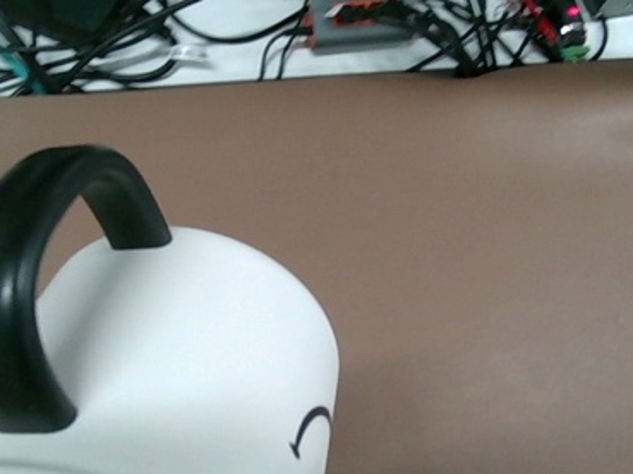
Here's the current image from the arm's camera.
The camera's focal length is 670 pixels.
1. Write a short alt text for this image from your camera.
A white rounded object with a curved black handle against a brown surface, with tangled wires and electronics behind.
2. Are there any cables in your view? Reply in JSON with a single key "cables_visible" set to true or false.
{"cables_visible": true}
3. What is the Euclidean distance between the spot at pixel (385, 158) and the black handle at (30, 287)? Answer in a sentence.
I'd say 18.4 inches.
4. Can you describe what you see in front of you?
A smooth white object with rounded edges and a curved black handle is at the lower left, with a small black curved mark on its side. It is seen against a plain brown surface that fills most of the view. Beyond the brown surface, along the top, there is a tangle of mostly black wires and some electronic equipment on a white surface.
